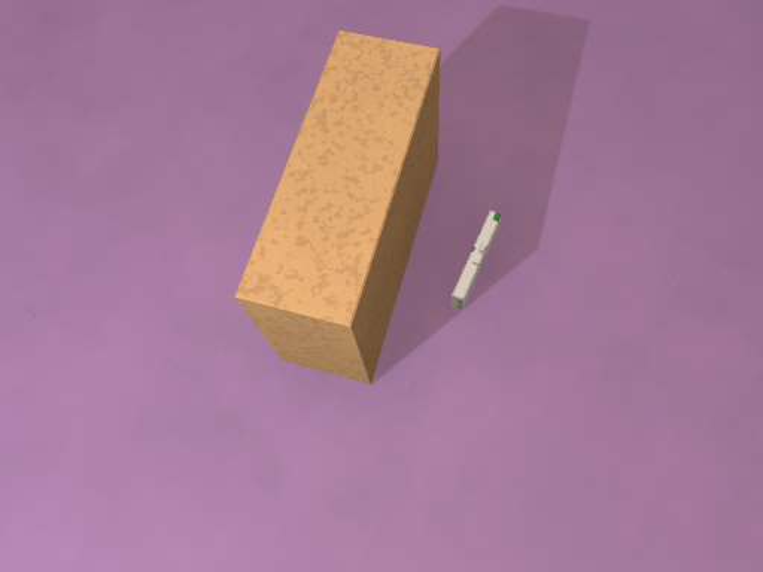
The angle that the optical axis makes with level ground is 68 degrees.
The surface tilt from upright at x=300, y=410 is 90 degrees.
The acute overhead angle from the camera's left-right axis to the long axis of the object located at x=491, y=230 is 65 degrees.
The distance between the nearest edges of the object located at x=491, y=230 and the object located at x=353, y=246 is 3 cm.
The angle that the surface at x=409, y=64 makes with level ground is 0 degrees.
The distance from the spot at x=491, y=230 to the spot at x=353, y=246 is 11 cm.
